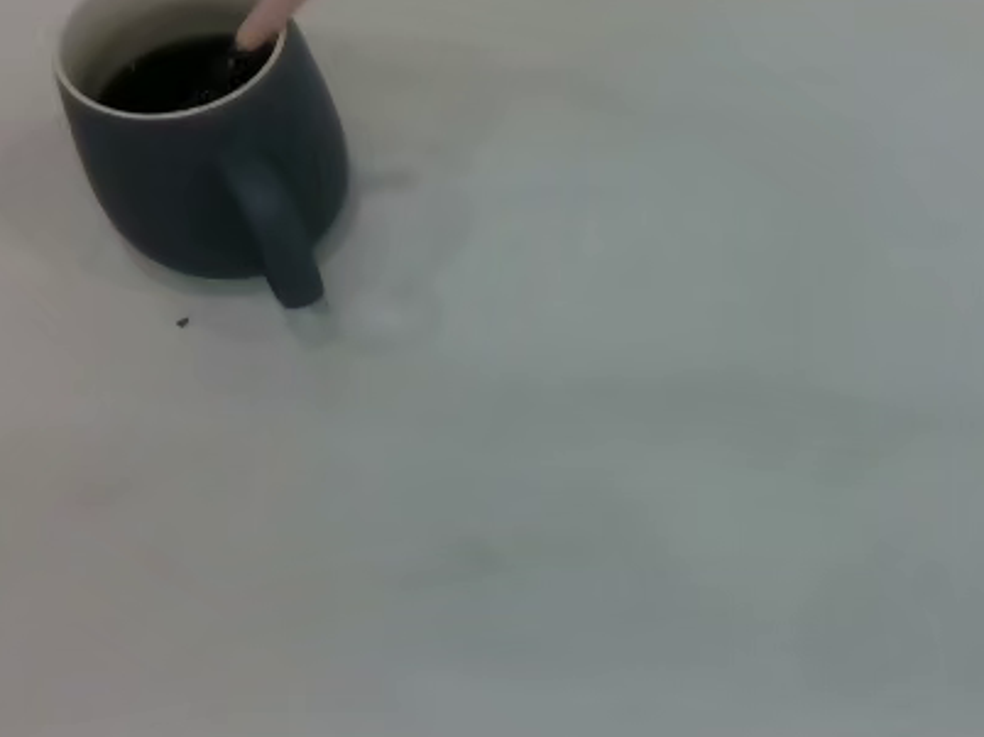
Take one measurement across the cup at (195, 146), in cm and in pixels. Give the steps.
Physical size ≈ 9.3 cm
Endpoints: (94, 187), (328, 93)
Size in pixels = √((328 − 94)² + (187 − 93)²) = 252 px
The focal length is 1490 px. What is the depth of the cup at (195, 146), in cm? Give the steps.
Distance = focal length × physical size ÷ size in pixels = 1490 × 9.3 ÷ 252 = 55.0 cm
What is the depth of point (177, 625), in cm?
51.2
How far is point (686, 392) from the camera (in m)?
0.562
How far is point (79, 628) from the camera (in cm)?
51.1
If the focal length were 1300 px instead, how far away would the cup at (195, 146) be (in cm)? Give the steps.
Distance = focal length × physical size ÷ size in pixels = 1300 × 9.3 ÷ 252 = 48.0 cm
